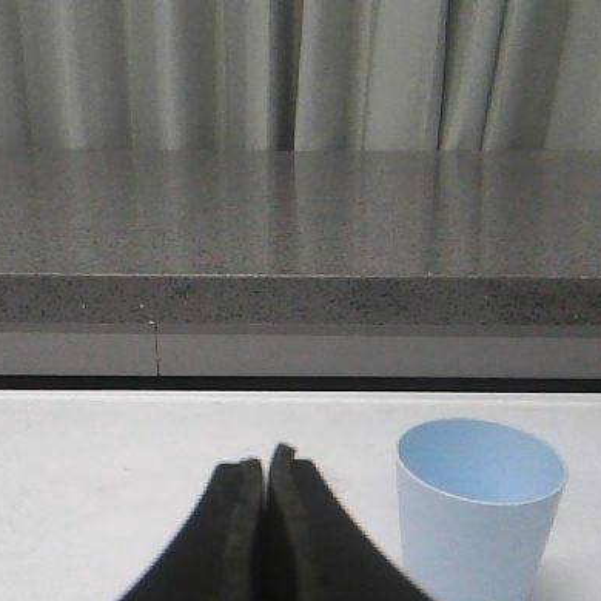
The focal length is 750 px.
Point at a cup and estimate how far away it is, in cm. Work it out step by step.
Location: (478, 523)
Edges: (398, 498), (544, 545)
Span in the image = √((544 - 398)² + (545 - 498)²) = 153 px
Actual span ≈ 6.6 cm
Distance = focal length × actual span / span in the image = 750 × 6.6 / 153 = 32.4 cm
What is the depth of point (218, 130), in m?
1.16
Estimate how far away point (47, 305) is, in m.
0.57
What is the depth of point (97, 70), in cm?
111.1
